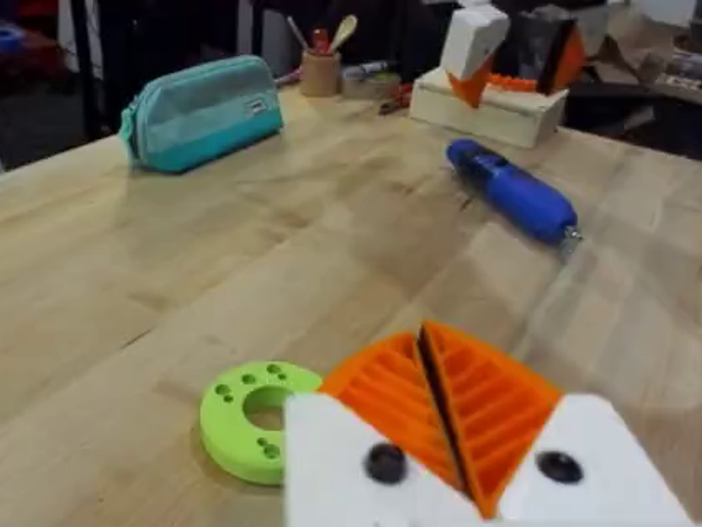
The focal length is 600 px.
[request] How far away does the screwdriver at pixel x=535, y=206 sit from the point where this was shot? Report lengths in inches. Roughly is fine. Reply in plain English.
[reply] The depth of the screwdriver at pixel x=535, y=206 is 22 inches.
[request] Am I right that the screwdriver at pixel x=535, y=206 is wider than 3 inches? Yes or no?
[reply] No
